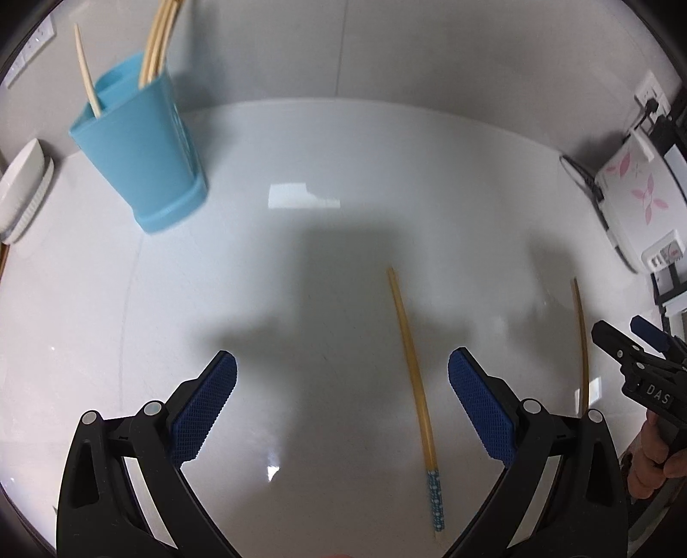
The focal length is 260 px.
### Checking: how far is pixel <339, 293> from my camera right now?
approximately 19.2cm

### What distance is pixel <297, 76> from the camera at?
approximately 25.2cm

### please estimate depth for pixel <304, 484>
approximately 14.1cm

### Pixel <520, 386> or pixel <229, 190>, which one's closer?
pixel <520, 386>

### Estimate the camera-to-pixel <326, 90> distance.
approximately 27.7cm

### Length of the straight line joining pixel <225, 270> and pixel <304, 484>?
approximately 16.9cm

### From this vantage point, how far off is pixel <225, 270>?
approximately 19.0cm

